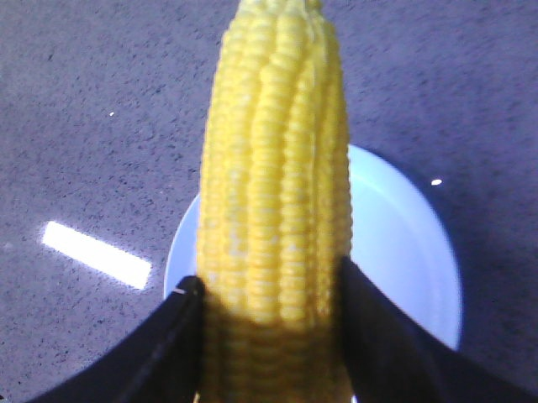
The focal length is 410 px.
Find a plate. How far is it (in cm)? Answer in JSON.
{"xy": [403, 252], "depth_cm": 23.3}
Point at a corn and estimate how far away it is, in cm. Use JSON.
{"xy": [274, 202], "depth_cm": 10.9}
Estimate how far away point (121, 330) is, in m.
0.318
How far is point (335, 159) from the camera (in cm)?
12.0
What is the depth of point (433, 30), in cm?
27.1
